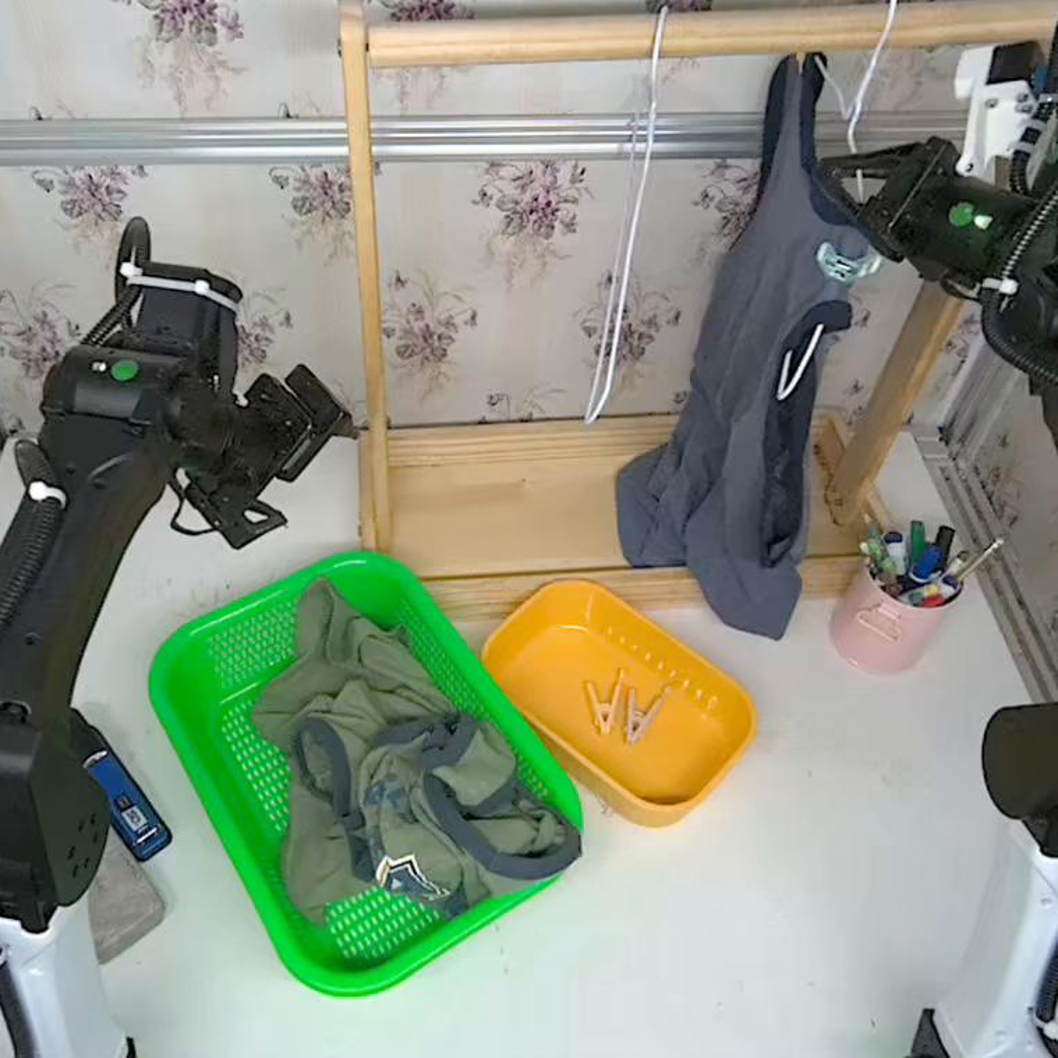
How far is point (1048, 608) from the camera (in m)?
1.132
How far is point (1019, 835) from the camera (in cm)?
57.8
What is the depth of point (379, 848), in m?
0.792
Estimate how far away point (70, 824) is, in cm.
50.2
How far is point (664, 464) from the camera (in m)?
1.148
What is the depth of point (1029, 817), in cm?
56.0
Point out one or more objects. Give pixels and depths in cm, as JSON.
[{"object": "green graphic tank top", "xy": [391, 789], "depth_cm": 83.5}, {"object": "green perforated plastic basket", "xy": [209, 683], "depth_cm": 98.1}, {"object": "yellow plastic tray", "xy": [625, 710], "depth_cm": 97.9}]
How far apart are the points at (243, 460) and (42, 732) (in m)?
0.284
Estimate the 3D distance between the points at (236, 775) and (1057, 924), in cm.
65.6
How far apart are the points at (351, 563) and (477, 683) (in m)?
0.173
